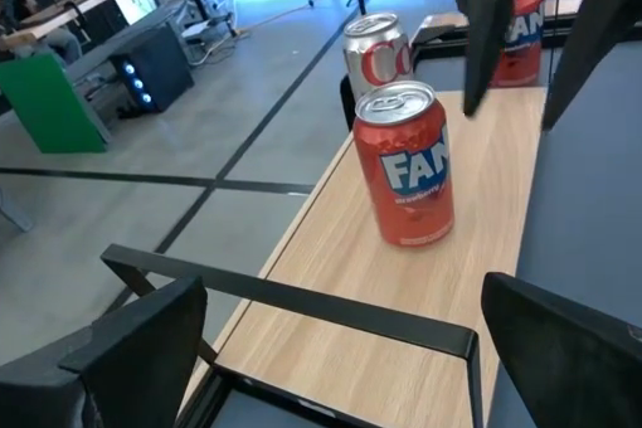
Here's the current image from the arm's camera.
d(the red can @ (399, 123), the silver can @ (377, 53)) (inches):
6.6
the silver can @ (377, 53) z-depth (inches):
15.9
the red can @ (399, 123) measured length (inches):
5.1
